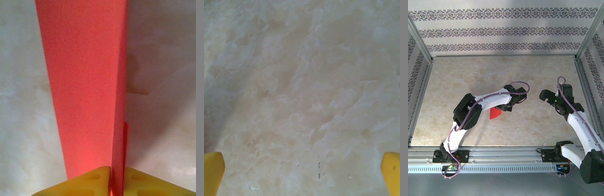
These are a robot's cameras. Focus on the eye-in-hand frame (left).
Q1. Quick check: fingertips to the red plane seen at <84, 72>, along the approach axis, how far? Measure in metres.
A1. Approx. 0.059 m

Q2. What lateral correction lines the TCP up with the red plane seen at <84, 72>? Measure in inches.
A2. Left 0.8 in

